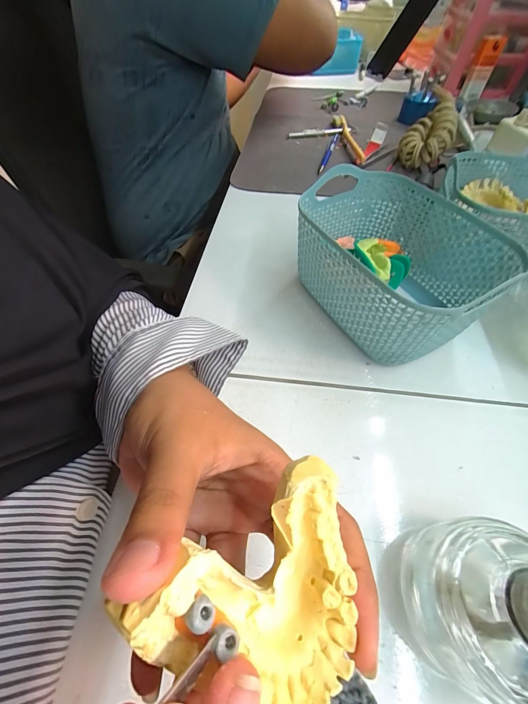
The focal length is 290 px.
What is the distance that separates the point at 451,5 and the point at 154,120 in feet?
2.03

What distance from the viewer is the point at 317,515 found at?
0.309ft

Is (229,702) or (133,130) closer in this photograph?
(229,702)

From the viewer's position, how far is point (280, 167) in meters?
0.48

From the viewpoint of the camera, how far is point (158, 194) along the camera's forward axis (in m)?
0.58

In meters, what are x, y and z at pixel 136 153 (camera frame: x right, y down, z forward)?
(-0.241, -0.375, 0.556)

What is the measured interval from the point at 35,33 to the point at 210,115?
320mm

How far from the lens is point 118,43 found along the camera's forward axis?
0.44 m

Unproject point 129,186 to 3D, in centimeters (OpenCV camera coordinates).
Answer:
(-26.2, -32.3, 57.2)

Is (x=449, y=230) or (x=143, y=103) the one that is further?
(x=143, y=103)

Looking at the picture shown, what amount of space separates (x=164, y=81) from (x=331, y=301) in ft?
1.63

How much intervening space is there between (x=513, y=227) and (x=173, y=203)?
55.5 centimetres

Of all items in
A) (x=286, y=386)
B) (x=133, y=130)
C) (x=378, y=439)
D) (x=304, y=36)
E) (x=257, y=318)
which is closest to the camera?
(x=378, y=439)

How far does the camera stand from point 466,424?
0.23 m

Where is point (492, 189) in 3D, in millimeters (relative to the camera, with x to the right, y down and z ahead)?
(236, -167, 302)

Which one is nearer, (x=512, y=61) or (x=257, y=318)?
(x=257, y=318)

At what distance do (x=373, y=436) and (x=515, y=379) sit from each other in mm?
138

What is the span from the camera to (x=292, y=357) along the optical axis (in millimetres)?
260

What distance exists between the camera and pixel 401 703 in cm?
14.4

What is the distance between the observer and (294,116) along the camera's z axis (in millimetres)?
552

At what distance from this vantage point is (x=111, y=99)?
49.7cm

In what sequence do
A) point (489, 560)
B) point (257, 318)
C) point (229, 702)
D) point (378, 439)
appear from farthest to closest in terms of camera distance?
point (257, 318), point (378, 439), point (489, 560), point (229, 702)

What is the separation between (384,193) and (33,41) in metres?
0.68
